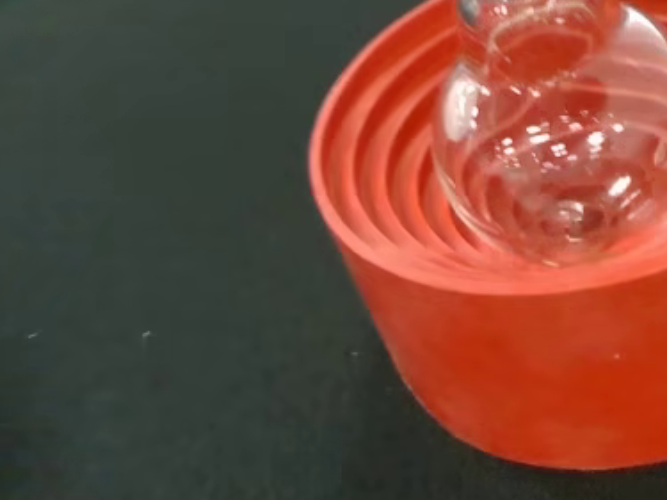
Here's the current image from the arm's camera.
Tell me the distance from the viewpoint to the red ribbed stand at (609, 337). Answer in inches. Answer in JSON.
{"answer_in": 6.6}
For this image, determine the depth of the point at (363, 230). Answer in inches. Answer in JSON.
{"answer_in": 7.6}
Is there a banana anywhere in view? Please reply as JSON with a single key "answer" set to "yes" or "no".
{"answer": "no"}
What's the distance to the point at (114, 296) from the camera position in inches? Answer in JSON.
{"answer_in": 10.6}
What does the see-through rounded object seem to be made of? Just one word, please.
Glass
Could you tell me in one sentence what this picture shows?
A clear, round-bottomed vessel rests in a red, bowl-like holder with stepped rings inside, on a dark surface.
